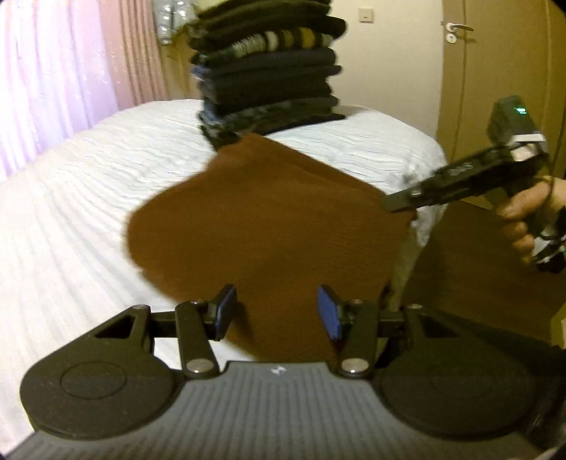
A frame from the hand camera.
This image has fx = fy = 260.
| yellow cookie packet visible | false |
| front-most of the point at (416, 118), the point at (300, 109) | the point at (300, 109) |
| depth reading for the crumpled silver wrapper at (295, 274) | crumpled silver wrapper not visible |
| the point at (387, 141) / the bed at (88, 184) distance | 0.696 metres |
